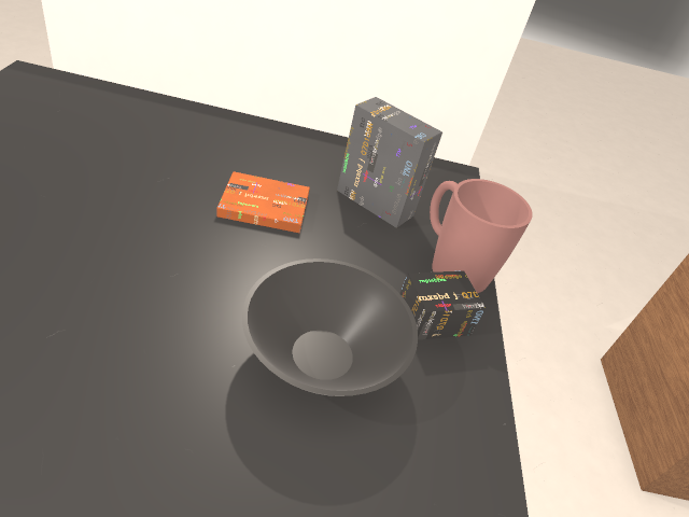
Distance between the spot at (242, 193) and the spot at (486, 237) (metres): 0.278
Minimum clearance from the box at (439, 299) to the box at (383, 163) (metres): 0.117
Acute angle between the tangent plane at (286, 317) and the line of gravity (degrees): 45
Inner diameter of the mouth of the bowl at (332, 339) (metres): 0.140
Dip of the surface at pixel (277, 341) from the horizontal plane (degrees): 45
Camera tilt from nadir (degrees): 49
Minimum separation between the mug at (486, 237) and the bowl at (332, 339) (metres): 0.095
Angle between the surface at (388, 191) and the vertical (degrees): 0
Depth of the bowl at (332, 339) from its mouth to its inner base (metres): 0.048
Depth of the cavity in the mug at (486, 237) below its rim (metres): 0.098
